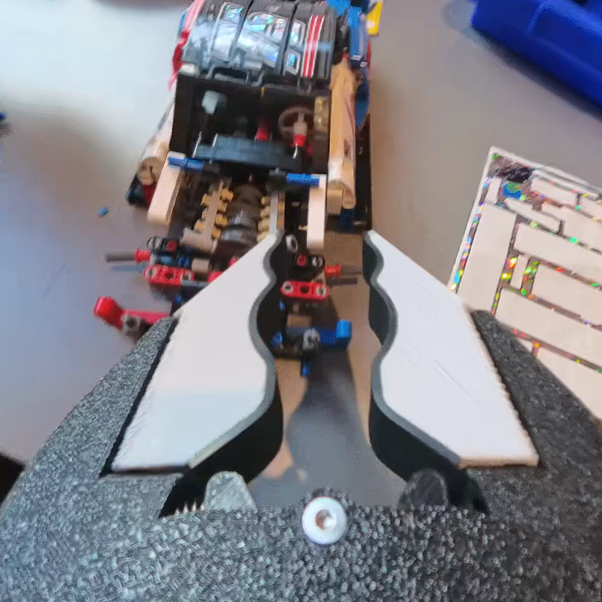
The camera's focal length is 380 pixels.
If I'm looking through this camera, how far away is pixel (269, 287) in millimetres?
It's 105 mm away.
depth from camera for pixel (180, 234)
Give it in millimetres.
190 mm.
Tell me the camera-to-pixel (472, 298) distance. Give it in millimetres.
Estimated at 217 mm.
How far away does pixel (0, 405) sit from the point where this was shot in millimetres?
About 188 mm from the camera.
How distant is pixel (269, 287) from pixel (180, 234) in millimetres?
I get 103 mm.
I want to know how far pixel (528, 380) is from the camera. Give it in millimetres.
About 76 mm from the camera.
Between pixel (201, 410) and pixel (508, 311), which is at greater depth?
Probably pixel (508, 311).
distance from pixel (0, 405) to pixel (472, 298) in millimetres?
Just about 241 mm.
